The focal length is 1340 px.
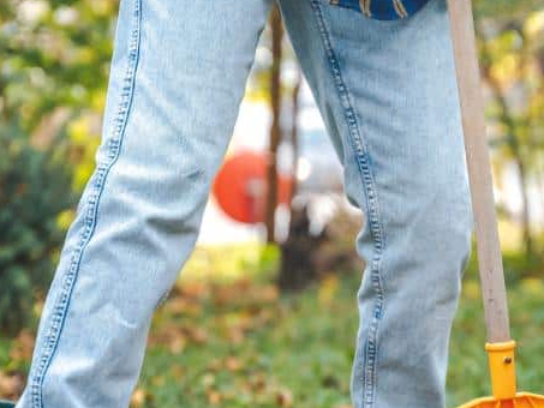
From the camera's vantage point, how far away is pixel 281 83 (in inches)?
313

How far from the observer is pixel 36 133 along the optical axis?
279 inches

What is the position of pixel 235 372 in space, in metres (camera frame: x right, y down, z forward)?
(-0.12, 0.56, 4.45)

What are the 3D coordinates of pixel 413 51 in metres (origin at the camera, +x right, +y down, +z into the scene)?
(0.23, -0.25, 2.17)

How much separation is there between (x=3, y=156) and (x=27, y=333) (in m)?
0.71

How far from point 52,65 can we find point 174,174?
15.0ft

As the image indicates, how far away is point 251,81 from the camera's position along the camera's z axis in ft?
29.6

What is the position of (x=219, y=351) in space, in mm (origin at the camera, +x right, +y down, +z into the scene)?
(-195, 545, 4972)

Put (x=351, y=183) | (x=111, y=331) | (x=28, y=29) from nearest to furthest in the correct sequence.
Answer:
1. (x=111, y=331)
2. (x=351, y=183)
3. (x=28, y=29)

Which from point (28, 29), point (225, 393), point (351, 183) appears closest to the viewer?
point (351, 183)

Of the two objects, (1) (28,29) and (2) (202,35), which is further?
(1) (28,29)

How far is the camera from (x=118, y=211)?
191 cm

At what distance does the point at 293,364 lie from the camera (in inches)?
178

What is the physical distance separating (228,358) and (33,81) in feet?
8.48

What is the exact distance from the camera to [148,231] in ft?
6.24

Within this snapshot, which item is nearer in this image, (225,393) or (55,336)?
(55,336)

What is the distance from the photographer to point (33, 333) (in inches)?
207

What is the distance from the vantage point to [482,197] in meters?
2.11

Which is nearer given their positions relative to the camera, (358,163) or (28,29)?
(358,163)

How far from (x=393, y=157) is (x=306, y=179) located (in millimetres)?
10038

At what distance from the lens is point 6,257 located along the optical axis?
5223 mm

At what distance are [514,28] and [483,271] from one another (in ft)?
18.8

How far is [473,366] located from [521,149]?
4142 mm
